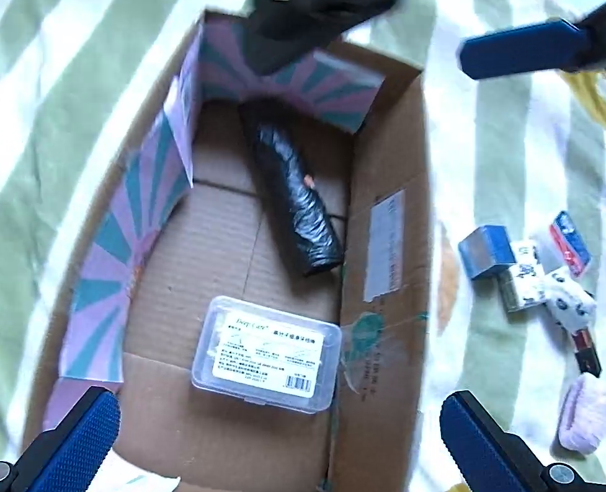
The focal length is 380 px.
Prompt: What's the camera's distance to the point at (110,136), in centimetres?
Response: 26.5 centimetres.

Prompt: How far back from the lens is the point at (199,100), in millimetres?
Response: The point at (199,100) sits about 283 millimetres away.

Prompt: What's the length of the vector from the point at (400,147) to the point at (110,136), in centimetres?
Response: Estimated: 21.6 centimetres.

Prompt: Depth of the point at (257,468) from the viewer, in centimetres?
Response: 21.6 centimetres.

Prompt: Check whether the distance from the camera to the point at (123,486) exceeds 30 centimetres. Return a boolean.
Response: False

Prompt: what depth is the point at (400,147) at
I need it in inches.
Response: Maybe 9.7 inches.

